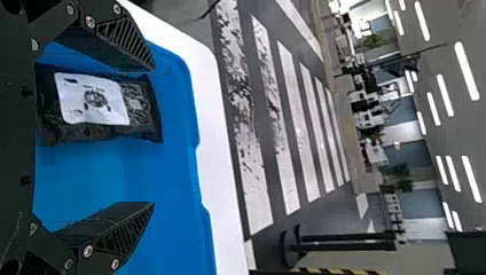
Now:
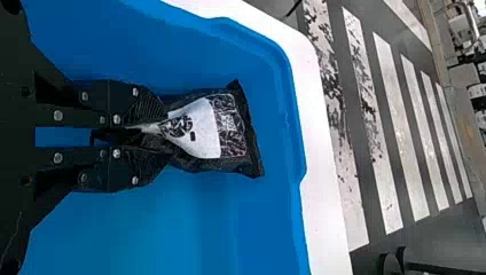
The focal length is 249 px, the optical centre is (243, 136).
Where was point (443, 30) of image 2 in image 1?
[331, 45]
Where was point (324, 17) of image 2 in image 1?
[236, 23]
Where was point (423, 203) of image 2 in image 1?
[315, 187]
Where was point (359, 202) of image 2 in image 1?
[265, 188]
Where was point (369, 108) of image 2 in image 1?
[274, 107]
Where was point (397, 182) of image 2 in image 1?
[295, 171]
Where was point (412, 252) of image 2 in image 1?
[306, 227]
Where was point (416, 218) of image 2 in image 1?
[310, 199]
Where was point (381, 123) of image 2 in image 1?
[283, 120]
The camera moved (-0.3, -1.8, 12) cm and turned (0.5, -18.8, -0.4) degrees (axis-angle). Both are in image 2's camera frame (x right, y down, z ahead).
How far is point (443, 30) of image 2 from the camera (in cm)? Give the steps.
Match in image 1: (331, 45)
Lens distortion: small
Without the rotation = (331, 45) rotated by (-0.5, 18.8, 0.4) degrees = (440, 31)
Shift in x = 440 - 443 = -3 px, too small to triangulate
Estimated depth ≈ 557.2 cm
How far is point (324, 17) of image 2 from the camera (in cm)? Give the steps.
Match in image 1: (236, 23)
Lens distortion: small
Without the rotation = (236, 23) rotated by (-0.5, 18.8, 0.4) degrees = (321, 21)
Shift in y = 21 - 17 = 4 px, too small to triangulate
Estimated depth ≈ 219.3 cm
